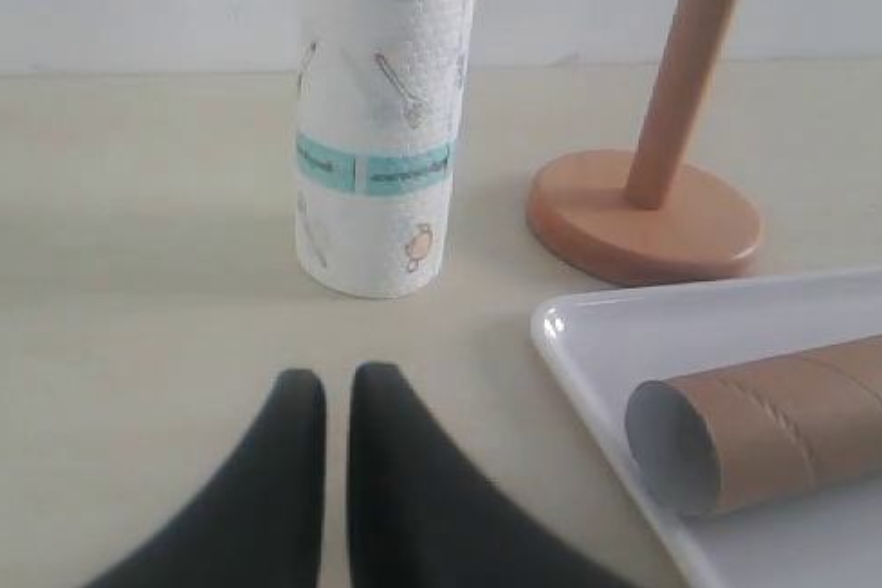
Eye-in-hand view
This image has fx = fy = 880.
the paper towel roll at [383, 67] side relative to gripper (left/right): right
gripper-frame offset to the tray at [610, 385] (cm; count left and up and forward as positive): [-12.0, -13.0, 24.7]
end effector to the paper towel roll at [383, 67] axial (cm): 28.2
